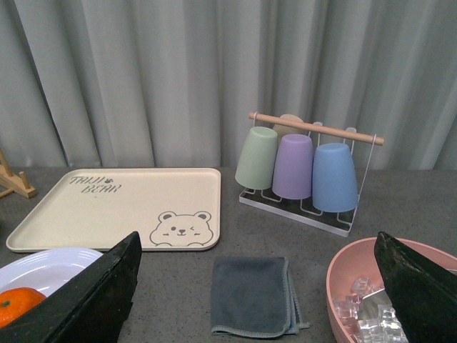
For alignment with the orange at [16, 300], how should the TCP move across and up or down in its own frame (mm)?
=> The sideways and vertical offset from the gripper's axis to the orange at [16, 300] is 262 mm left and 229 mm down.
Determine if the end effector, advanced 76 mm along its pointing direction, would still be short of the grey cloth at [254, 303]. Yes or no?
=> Yes.
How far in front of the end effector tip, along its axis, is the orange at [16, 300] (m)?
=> The approach depth from the fingertips to the orange at [16, 300] is about 0.140 m.
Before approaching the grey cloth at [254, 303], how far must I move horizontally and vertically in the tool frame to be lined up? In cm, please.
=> The alignment correction needed for the grey cloth at [254, 303] in the gripper's own frame is 2.7 cm right and 28.3 cm down.
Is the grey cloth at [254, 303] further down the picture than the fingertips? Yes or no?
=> Yes.
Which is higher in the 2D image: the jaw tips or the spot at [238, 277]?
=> In the 2D image, the jaw tips appear higher than the spot at [238, 277].
